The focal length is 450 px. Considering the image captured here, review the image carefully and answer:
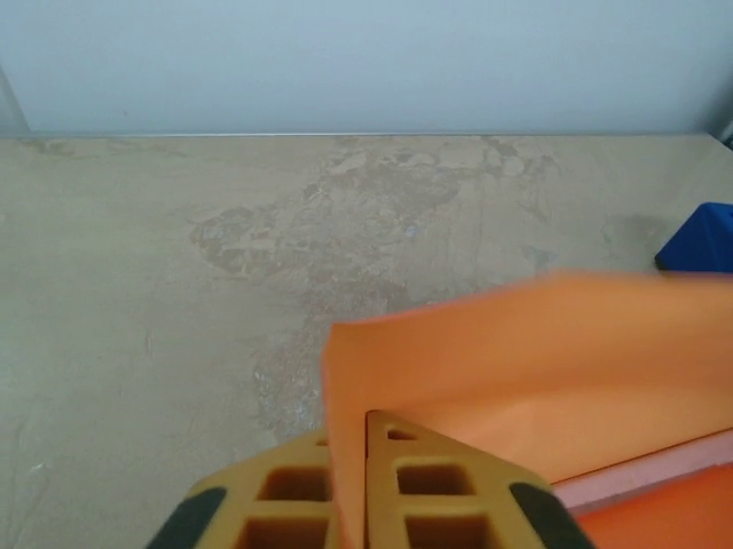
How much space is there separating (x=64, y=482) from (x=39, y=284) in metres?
0.143

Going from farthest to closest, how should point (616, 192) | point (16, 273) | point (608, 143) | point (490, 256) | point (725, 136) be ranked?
point (725, 136) > point (608, 143) > point (616, 192) > point (490, 256) > point (16, 273)

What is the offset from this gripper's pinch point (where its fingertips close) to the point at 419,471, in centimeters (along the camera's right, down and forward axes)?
(0.9, -0.2, -2.2)

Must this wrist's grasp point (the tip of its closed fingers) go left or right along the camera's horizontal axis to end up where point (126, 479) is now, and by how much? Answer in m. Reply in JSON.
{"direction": "left", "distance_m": 0.120}

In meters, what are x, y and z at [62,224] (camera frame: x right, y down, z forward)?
(-0.230, -0.036, 0.339)

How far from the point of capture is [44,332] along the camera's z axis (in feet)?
0.901

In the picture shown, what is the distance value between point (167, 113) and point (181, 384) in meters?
0.354

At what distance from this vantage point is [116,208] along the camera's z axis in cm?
35.8

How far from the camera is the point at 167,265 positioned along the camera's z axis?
324mm

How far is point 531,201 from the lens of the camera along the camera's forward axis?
0.438 metres

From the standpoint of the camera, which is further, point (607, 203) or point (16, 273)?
point (607, 203)

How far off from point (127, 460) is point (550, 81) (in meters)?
0.602

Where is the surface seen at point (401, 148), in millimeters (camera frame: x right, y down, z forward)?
(42, -132, 476)

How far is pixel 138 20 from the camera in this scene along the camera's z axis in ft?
1.380

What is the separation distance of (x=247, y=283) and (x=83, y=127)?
1.073 feet

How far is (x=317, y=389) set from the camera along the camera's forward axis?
272 mm

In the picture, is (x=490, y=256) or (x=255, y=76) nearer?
(x=490, y=256)

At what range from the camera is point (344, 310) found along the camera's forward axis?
1.035 feet

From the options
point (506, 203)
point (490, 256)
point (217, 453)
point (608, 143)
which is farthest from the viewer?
point (608, 143)

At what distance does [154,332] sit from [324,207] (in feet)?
0.572

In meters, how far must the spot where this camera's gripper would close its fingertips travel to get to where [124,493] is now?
0.189

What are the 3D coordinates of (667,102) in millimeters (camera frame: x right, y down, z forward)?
(441, -244, 637)

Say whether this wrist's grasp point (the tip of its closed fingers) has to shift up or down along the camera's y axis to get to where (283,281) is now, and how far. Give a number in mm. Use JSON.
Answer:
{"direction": "up", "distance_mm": 27}

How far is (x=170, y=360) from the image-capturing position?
0.892 ft

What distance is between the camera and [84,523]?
0.685 feet

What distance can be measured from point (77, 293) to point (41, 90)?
288 mm
